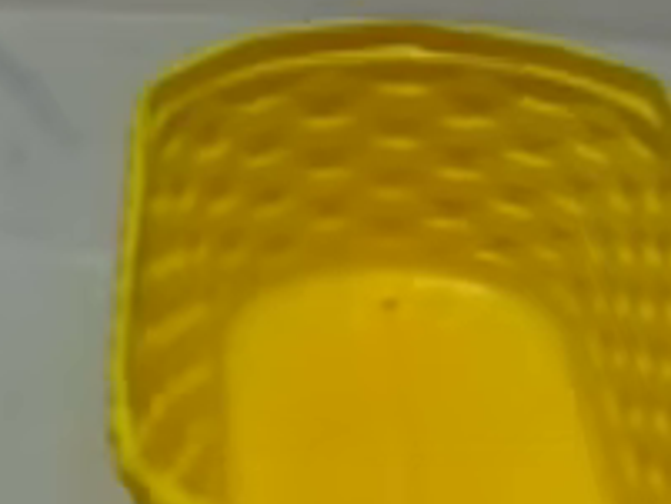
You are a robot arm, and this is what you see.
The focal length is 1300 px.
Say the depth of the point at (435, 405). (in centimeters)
44.5
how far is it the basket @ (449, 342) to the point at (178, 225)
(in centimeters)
11.2
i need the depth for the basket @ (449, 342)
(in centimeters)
46.9
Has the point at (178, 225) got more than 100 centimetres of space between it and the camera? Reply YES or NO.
NO
